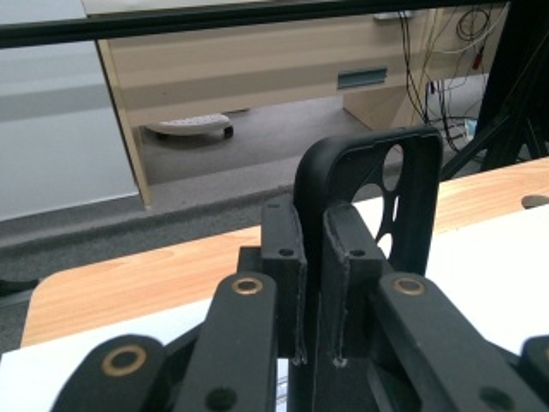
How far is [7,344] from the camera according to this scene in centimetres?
99.0

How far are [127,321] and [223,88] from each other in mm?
1123

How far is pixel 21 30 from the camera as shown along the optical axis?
2.415 feet

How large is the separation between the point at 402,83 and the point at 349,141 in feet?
5.12

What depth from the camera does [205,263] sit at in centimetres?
36.4

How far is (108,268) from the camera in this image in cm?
36.1

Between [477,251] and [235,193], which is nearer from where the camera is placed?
[477,251]

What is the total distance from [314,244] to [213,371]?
5.4cm

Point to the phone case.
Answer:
(371,194)

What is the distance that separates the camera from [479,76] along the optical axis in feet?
5.32

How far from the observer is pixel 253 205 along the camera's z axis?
143.9 centimetres

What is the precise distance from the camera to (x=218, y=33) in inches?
46.24

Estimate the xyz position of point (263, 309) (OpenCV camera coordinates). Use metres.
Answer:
(-0.002, 0.018, 0.064)

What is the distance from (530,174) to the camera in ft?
1.61

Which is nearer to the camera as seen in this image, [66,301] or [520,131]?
[66,301]

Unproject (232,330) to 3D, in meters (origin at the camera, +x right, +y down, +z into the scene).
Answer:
(-0.007, 0.020, 0.059)

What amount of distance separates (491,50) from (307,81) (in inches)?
31.78

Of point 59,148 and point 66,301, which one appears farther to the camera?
point 59,148
